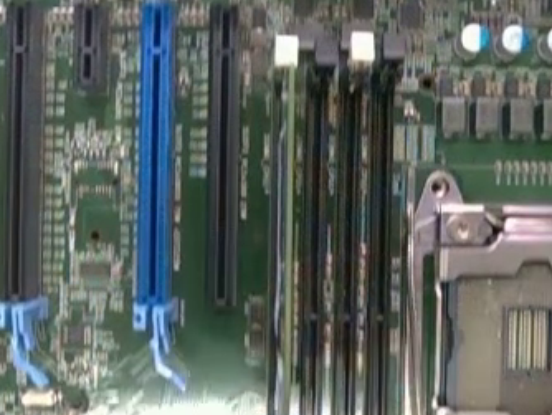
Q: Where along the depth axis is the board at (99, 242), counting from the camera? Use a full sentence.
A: The picture puts the board at (99, 242) at a depth of 20.2 cm.
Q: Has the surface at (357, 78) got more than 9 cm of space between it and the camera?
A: Yes.
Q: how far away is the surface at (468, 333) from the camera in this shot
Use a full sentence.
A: The camera is separated from the surface at (468, 333) by 20.2 cm.
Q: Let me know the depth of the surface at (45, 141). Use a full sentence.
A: In this image, the depth of the surface at (45, 141) is roughly 20.1 cm.
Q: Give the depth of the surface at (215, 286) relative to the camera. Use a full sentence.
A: Measured from the camera, the surface at (215, 286) is 19.9 cm away.
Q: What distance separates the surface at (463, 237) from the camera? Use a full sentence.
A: Measured from the camera, the surface at (463, 237) is 19.8 cm away.
